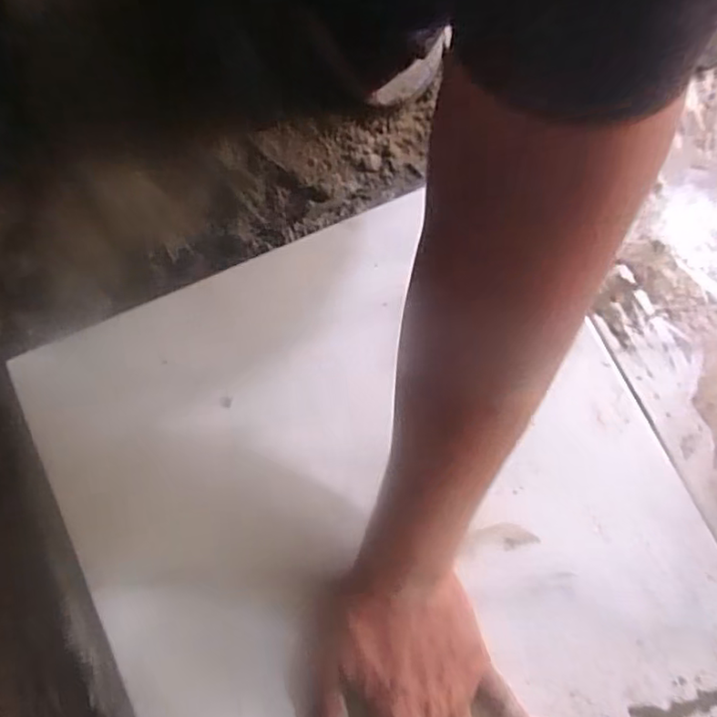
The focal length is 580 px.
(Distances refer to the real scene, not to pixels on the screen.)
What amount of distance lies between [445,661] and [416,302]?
0.218 meters

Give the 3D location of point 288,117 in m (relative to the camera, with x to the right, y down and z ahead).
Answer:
(-0.066, -0.212, 0.551)

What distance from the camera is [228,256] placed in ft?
1.610

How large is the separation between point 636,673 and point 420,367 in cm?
26.8

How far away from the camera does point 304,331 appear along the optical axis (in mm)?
432

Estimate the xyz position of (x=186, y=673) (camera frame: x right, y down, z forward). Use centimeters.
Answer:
(-11.2, 20.5, 34.8)

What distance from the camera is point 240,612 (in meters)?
0.358

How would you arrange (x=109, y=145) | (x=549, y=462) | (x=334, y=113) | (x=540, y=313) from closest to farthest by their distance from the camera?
(x=540, y=313) < (x=549, y=462) < (x=109, y=145) < (x=334, y=113)

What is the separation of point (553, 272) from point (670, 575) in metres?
0.281

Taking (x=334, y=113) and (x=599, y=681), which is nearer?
(x=599, y=681)

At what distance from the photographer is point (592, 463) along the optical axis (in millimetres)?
416

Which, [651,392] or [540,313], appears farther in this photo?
[651,392]

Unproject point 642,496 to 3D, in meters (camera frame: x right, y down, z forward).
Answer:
(0.192, 0.096, 0.412)

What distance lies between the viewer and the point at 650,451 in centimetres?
42.2

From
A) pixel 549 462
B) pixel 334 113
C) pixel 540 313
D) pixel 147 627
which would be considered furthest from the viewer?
pixel 334 113

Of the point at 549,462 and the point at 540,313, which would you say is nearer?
the point at 540,313

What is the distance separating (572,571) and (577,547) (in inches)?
0.66

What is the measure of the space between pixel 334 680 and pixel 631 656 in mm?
196

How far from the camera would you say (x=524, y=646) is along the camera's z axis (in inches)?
14.63

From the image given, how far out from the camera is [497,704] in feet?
1.126

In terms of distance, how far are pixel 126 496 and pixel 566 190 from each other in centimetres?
31.6

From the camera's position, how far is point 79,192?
48.5 cm

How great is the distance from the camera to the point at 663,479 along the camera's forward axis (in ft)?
1.373
